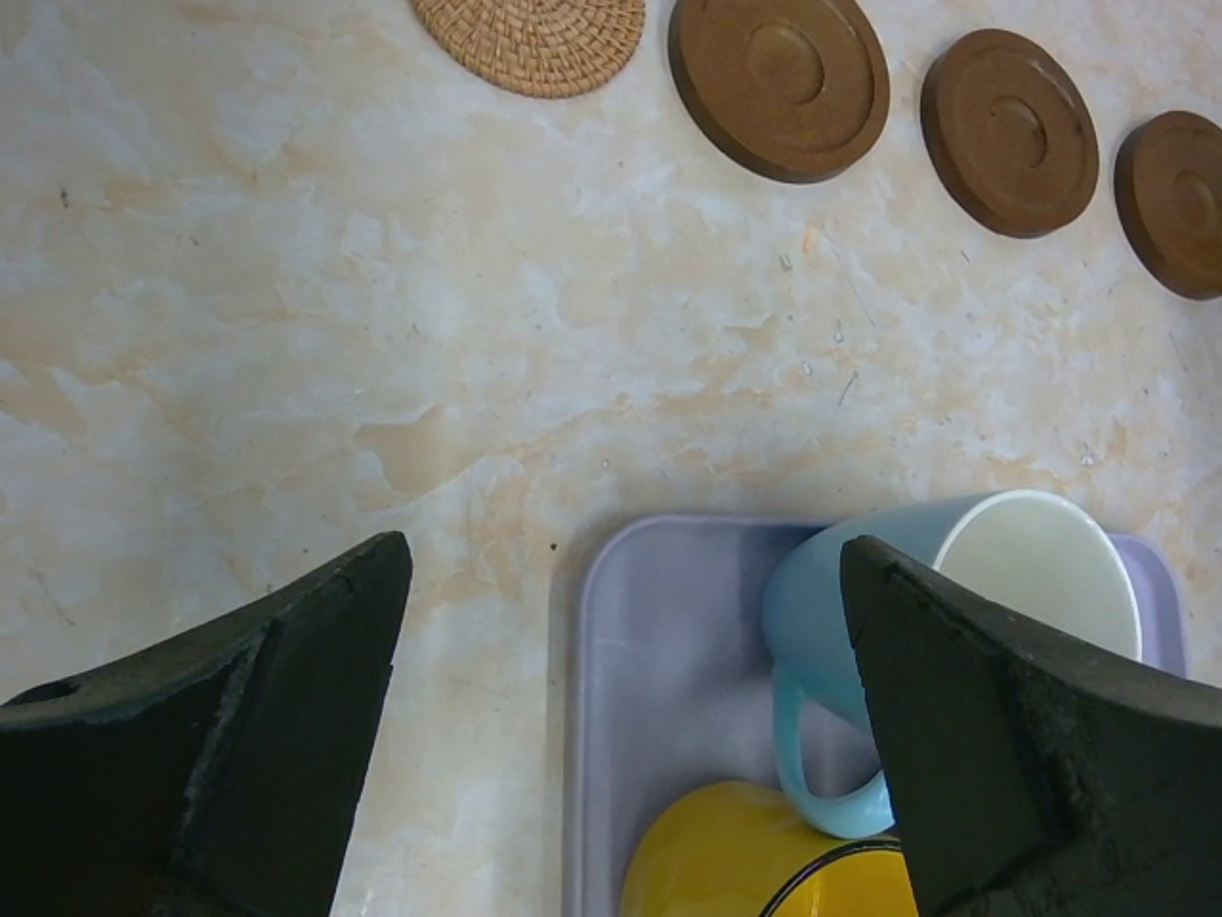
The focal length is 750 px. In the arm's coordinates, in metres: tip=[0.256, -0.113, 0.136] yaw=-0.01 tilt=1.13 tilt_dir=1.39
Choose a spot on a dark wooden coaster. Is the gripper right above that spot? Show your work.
Dark wooden coaster: at (1169, 163)
Spot straight below the gripper: (510, 588)
Error right in the picture ~ 0.360 m
Error up in the picture ~ 0.241 m
Picture right, in the arm's axes = (cos(yaw), sin(yaw)) = (cos(-0.01), sin(-0.01)) = (1.000, -0.010)
Picture up, in the arm's axes = (-sin(yaw), cos(yaw)) = (0.010, 1.000)
Move = error right * picture right + error up * picture up = 0.360 * (1.000, -0.010) + 0.241 * (0.010, 1.000) = (0.362, 0.237) m
Goal = tip + move = (0.256, -0.113) + (0.362, 0.237) = (0.618, 0.124) m
Distance to move = sqrt(0.362**2 + 0.237**2) = 0.433 m
Lined up (within 0.02 m)? 0.433 >= 0.02, so no
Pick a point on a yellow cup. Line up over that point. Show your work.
Yellow cup: at (732, 851)
Spot straight below the gripper: (510, 588)
Error right in the picture ~ 0.057 m
Error up in the picture ~ -0.077 m
Picture right, in the arm's axes = (cos(yaw), sin(yaw)) = (cos(-0.01), sin(-0.01)) = (1.000, -0.010)
Picture up, in the arm's axes = (-sin(yaw), cos(yaw)) = (0.010, 1.000)
Move = error right * picture right + error up * picture up = 0.057 * (1.000, -0.010) + (-0.077) * (0.010, 1.000) = (0.056, -0.078) m
Goal = tip + move = (0.256, -0.113) + (0.056, -0.078) = (0.312, -0.191) m
Distance to move = sqrt(0.056**2 + (-0.078)**2) = 0.096 m
Already lined up (within 0.02 m)? 0.096 >= 0.02, so no
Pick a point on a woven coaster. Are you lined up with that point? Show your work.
Woven coaster: at (545, 48)
Spot straight below the gripper: (510, 588)
Error right in the picture ~ 0.003 m
Error up in the picture ~ 0.210 m
Picture right, in the arm's axes = (cos(yaw), sin(yaw)) = (cos(-0.01), sin(-0.01)) = (1.000, -0.010)
Picture up, in the arm's axes = (-sin(yaw), cos(yaw)) = (0.010, 1.000)
Move = error right * picture right + error up * picture up = 0.003 * (1.000, -0.010) + 0.210 * (0.010, 1.000) = (0.005, 0.210) m
Goal = tip + move = (0.256, -0.113) + (0.005, 0.210) = (0.261, 0.097) m
Distance to move = sqrt(0.005**2 + 0.210**2) = 0.210 m
Lined up (within 0.02 m)? 0.210 >= 0.02, so no
